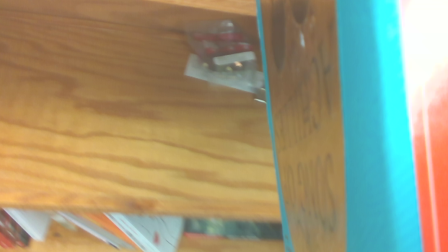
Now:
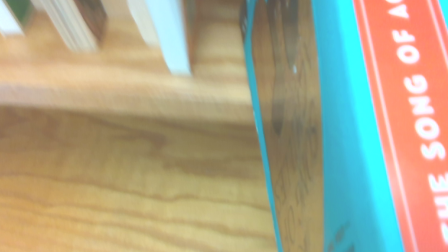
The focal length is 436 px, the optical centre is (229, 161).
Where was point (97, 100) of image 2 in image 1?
out of view
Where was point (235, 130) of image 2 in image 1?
[146, 76]
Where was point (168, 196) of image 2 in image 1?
[81, 132]
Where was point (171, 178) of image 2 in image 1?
[83, 117]
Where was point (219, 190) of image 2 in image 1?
[132, 129]
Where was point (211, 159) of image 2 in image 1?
[123, 101]
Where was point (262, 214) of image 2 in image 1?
[173, 149]
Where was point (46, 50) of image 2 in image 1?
out of view
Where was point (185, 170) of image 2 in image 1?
[98, 110]
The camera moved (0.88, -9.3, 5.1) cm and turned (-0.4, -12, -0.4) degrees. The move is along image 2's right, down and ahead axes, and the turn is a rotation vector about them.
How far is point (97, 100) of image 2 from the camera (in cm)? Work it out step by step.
Same point in image 1: out of view, so can't triangulate
Depth ≈ 23.1 cm
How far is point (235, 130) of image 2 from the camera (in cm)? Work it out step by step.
Same point in image 1: (146, 76)
Lens distortion: small
With the camera's turn undone = (146, 76) rotated by (0.4, 12, 0.4) degrees = (239, 74)
Parallax in y = 74 − 130 = -56 px
Pixels from centre = 74 − 161 = -87 px
Depth = (focal length × move down − pixels from centre × move ahead) / parallax = (436 × (-9.3) − (-87) × 5.1) / (-56) = (-4054.8 − (-443.7)) / (-56) = -3611.1 / (-56) = 64.5 cm
